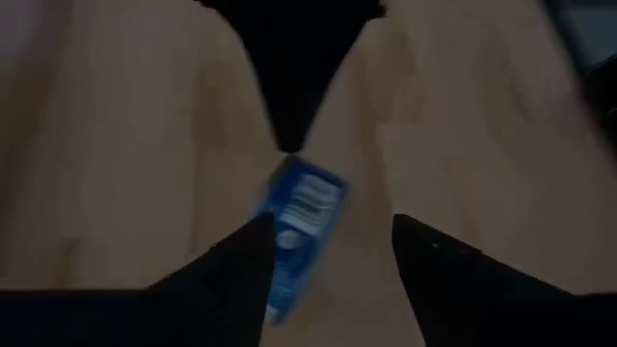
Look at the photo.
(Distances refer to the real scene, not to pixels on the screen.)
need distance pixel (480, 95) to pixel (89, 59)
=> About 32.6 cm apart.
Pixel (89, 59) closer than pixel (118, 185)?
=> No
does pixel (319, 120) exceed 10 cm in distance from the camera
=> Yes
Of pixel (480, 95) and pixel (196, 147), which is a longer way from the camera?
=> That would be pixel (480, 95).
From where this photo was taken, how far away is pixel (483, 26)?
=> Somewhere near 29.9 cm.
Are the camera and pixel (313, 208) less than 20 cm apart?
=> Yes
